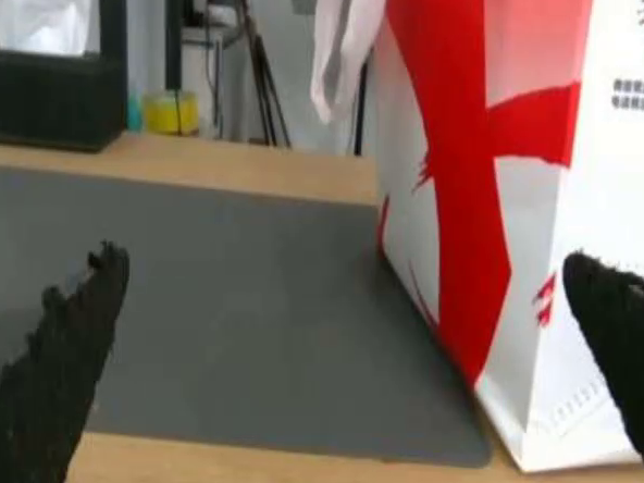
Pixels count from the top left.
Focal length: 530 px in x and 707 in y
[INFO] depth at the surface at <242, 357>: 36.1 centimetres
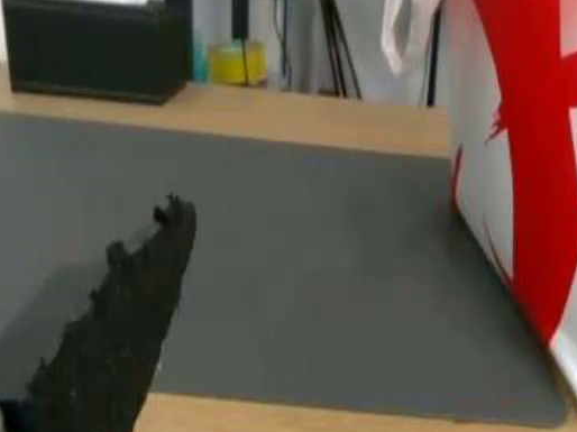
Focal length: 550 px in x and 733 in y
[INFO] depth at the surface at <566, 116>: 26.8 centimetres
